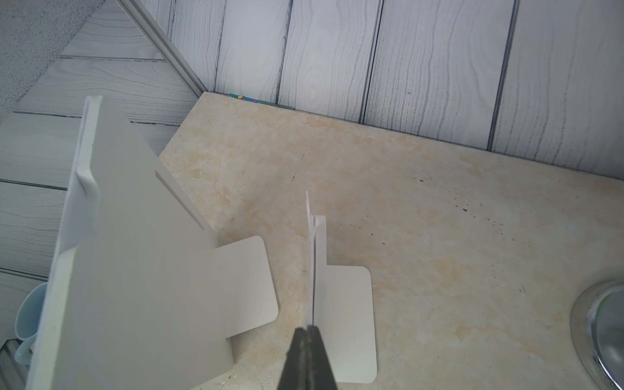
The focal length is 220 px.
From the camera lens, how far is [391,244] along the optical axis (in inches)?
13.92

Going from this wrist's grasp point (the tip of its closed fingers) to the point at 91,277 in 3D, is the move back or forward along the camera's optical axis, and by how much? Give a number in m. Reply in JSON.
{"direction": "forward", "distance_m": 0.034}

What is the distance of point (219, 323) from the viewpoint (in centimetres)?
33.0

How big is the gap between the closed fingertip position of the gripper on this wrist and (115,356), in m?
0.129

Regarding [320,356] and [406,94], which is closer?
[320,356]

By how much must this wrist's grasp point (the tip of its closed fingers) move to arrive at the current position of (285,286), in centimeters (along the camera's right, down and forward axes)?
(-3.9, 7.5, 27.6)

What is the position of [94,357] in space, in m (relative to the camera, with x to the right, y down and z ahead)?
(-0.117, 0.076, 0.119)

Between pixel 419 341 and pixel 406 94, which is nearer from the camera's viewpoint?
pixel 419 341

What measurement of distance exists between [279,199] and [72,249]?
1.061 feet

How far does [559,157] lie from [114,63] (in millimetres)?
865

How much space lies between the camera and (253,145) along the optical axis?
50.4cm

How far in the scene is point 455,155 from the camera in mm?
380

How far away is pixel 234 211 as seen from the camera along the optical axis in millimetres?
452

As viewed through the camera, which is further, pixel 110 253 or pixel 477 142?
pixel 477 142

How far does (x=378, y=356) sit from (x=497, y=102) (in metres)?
0.377

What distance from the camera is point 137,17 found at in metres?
0.490

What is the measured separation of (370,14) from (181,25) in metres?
0.436

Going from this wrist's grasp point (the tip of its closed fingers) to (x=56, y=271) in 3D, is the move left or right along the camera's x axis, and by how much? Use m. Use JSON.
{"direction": "left", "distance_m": 0.136}

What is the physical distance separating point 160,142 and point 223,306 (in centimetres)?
50.0

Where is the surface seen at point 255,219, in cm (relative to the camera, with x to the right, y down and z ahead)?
(-10.4, 2.3, 43.3)

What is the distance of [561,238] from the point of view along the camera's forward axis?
0.983 feet

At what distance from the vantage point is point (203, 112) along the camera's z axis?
1.959 ft

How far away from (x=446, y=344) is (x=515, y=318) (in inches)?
3.66

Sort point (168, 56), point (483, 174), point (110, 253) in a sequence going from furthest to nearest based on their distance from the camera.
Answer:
point (168, 56), point (483, 174), point (110, 253)

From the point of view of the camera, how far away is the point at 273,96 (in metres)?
0.536

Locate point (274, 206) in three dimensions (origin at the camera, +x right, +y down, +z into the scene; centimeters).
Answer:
(-6.7, 0.0, 43.3)

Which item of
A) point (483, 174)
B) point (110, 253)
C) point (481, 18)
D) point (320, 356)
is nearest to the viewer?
point (320, 356)
